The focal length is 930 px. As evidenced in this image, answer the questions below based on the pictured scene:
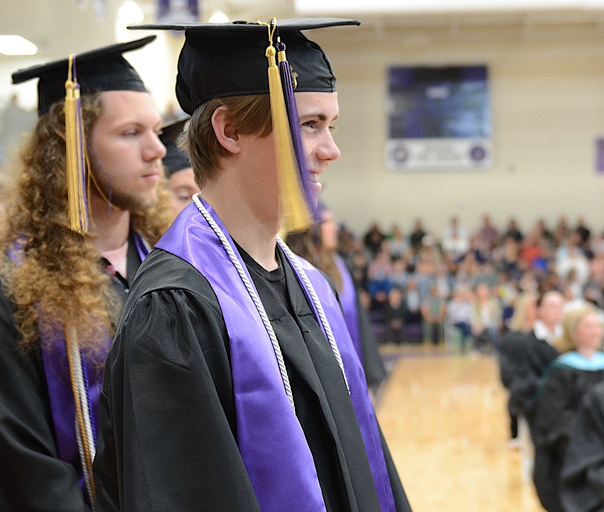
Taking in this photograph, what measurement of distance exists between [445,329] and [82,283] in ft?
52.3

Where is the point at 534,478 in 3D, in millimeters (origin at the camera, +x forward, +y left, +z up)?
(5210, -1315, -1257)

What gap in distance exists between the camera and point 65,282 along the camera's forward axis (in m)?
2.02

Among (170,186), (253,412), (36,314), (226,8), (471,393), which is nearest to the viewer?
(253,412)

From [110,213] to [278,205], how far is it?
83cm

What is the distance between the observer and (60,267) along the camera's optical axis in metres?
2.06

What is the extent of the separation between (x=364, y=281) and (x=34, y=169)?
54.5 ft

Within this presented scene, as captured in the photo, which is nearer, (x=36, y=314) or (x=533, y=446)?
(x=36, y=314)

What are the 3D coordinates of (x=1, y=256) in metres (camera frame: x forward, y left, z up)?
(2.12, 0.68, 0.00)

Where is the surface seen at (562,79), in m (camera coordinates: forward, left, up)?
(20.55, -5.76, 3.92)

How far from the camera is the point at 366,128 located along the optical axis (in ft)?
68.6

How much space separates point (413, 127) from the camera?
20682 mm

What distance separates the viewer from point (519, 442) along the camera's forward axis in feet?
27.7

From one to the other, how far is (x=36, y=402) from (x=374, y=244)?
18272mm

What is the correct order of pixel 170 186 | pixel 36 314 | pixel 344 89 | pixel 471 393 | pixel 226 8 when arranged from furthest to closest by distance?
pixel 344 89 > pixel 226 8 > pixel 471 393 > pixel 170 186 > pixel 36 314

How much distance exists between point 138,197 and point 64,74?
0.35 m

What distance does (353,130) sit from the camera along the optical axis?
21020 mm

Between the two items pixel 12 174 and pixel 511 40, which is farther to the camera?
pixel 511 40

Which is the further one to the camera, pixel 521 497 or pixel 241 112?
pixel 521 497

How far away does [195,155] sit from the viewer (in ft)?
5.18

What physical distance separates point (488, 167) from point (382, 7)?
692 cm

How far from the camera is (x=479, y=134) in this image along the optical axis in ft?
67.3

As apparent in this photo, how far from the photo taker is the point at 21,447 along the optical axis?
6.22ft
